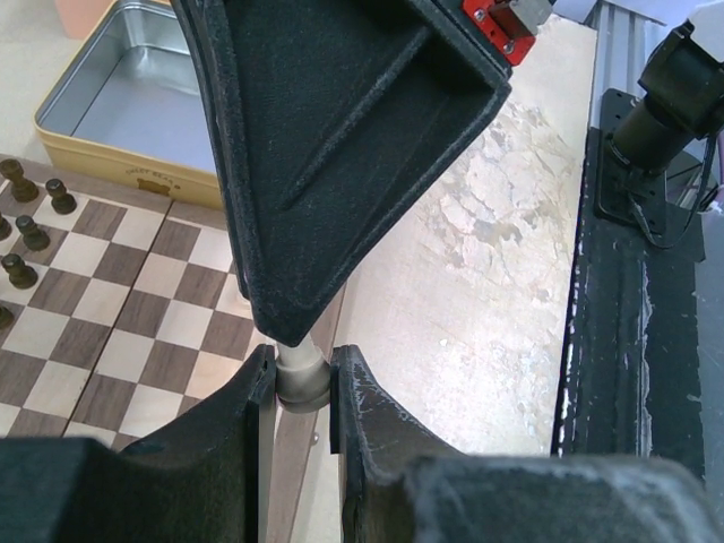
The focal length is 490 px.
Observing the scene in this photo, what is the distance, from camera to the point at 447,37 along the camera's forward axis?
0.096 m

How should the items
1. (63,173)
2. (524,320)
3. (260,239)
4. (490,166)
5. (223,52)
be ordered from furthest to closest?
1. (490,166)
2. (524,320)
3. (63,173)
4. (260,239)
5. (223,52)

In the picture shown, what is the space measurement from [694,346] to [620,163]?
0.653ft

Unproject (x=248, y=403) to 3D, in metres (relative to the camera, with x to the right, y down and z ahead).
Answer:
(-0.023, 0.026, 0.095)

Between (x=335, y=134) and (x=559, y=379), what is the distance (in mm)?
355

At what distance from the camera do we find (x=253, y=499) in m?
0.084

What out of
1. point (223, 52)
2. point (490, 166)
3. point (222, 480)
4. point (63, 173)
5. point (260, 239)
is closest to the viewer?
point (222, 480)

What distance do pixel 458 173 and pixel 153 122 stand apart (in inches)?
11.47

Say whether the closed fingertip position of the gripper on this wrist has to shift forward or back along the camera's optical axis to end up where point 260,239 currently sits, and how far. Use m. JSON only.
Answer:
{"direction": "back", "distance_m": 0.037}

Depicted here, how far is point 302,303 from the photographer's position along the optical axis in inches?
4.73

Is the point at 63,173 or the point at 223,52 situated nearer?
the point at 223,52

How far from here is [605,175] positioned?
0.507 metres

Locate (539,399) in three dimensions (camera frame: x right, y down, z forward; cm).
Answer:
(13.6, 9.9, 38.0)

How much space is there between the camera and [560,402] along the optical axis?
38.4cm

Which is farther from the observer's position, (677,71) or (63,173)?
(677,71)

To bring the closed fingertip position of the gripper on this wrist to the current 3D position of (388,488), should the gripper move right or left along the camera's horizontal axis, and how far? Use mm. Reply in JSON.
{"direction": "right", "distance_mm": 17}

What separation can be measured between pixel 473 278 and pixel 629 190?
0.206m

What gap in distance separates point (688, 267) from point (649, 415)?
0.169 meters

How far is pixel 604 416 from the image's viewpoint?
1.246 feet

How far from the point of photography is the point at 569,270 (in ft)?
1.483

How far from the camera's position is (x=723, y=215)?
521 millimetres

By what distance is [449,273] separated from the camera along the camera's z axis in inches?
16.58

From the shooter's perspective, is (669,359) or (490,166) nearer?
(669,359)

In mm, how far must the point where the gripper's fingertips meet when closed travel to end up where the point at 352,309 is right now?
237

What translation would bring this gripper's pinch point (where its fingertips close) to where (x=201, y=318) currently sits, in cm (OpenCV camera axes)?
(-9.5, 0.6, 17.9)

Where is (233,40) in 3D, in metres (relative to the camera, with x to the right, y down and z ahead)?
(-0.025, -0.045, 0.094)

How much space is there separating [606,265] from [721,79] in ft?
0.555
